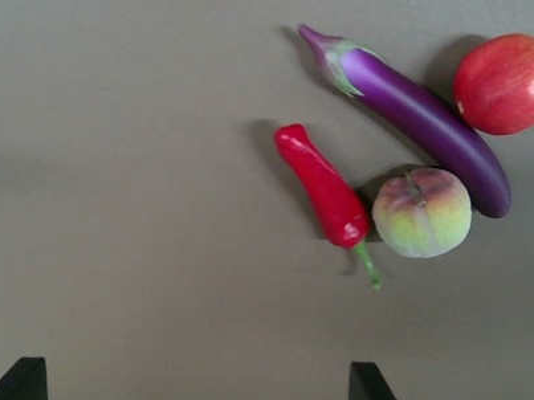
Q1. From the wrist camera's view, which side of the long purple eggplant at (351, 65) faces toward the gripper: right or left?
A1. left

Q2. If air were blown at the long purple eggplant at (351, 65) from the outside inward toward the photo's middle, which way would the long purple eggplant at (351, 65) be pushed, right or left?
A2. left

